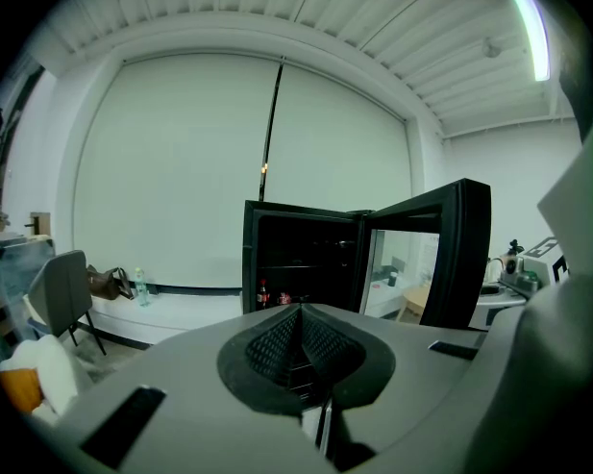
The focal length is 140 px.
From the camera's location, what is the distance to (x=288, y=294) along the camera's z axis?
667 millimetres

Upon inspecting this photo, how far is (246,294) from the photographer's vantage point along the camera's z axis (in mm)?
338

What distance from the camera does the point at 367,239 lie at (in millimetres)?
419

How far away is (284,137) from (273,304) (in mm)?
1135

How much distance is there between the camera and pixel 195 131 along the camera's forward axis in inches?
29.32

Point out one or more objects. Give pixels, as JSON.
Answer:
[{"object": "door", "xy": [441, 254]}]

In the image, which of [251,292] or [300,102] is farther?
[300,102]

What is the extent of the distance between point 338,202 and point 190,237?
45.32 inches

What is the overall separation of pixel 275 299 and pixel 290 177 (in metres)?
0.839

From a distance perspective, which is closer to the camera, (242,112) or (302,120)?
(242,112)

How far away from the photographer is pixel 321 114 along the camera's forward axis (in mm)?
1041

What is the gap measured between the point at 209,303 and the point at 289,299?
2.147 ft

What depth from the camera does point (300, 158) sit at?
103.7cm

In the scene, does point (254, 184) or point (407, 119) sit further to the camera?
point (407, 119)

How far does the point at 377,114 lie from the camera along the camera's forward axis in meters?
1.250

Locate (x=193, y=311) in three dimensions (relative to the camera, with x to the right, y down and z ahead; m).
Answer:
(-0.675, 0.496, 0.779)

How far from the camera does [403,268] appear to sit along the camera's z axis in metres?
1.420

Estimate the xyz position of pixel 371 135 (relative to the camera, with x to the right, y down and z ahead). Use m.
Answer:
(0.789, -1.072, 1.234)
